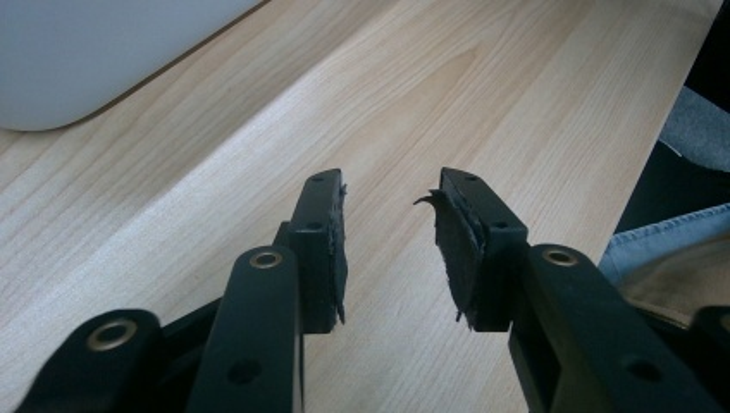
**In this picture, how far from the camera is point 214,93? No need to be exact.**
Depth: 17 cm.

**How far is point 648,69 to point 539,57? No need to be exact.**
Around 9 cm.

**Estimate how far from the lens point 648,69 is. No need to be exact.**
Around 25 cm.

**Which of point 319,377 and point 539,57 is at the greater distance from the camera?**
Point 539,57 sits farther back.

